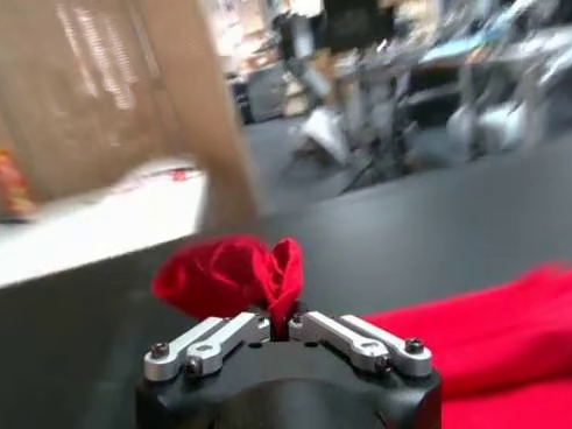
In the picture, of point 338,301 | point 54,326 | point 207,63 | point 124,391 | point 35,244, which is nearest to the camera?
point 124,391

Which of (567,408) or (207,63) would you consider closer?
(567,408)

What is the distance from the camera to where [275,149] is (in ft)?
14.32

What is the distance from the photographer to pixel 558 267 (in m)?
0.38

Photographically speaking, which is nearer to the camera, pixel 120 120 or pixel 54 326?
pixel 54 326

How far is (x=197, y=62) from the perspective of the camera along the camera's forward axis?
988 millimetres

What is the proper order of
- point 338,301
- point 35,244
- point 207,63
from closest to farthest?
point 338,301 < point 35,244 < point 207,63

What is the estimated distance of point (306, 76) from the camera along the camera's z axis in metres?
3.67

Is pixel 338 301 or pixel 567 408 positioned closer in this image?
pixel 567 408

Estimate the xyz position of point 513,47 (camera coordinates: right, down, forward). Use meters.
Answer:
(0.942, -0.694, 1.648)

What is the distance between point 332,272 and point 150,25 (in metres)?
1.05

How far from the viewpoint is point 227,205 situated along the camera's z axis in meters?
1.19

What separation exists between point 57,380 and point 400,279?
0.37 meters

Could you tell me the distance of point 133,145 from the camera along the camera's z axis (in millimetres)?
1307

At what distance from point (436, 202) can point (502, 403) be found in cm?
33.4

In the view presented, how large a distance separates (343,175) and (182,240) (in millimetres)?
2564

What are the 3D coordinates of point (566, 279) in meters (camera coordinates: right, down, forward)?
(0.239, 0.055, 0.341)

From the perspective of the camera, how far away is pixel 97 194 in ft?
3.54

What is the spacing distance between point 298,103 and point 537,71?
14.166 feet

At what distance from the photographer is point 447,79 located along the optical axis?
3743 mm

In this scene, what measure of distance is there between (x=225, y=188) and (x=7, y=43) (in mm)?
797

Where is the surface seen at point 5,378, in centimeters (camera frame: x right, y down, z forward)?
(-30.5, 17.8, 39.2)

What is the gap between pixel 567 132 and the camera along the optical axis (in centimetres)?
273.1
